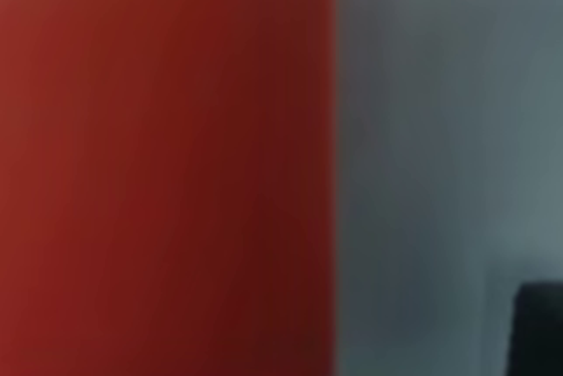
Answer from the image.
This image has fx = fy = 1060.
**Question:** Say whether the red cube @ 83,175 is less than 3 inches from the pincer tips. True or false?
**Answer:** true

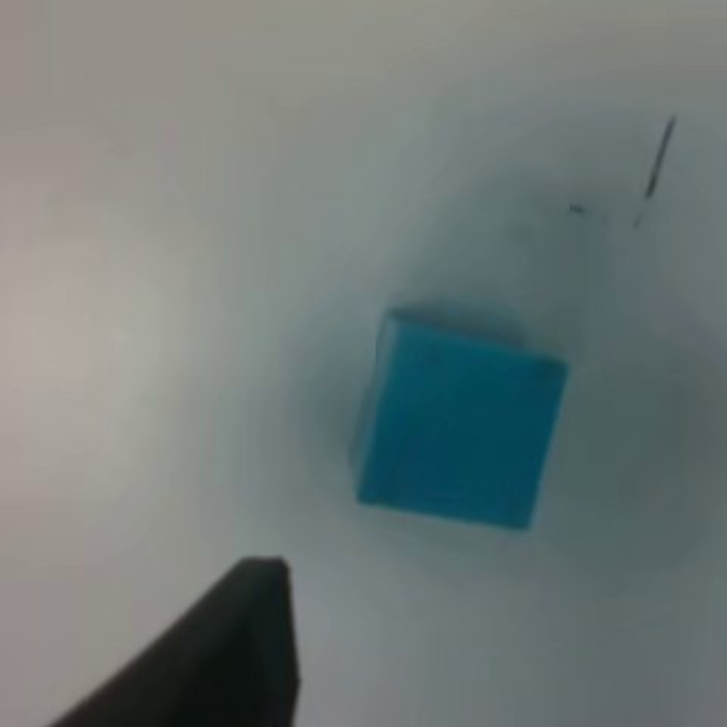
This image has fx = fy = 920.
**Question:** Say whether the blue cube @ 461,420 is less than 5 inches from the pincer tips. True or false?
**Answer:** true

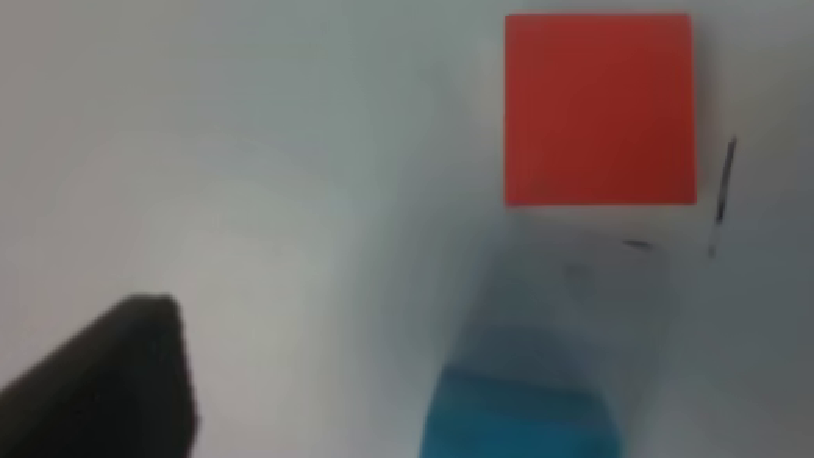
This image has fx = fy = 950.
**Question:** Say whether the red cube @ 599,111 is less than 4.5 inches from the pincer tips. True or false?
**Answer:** true

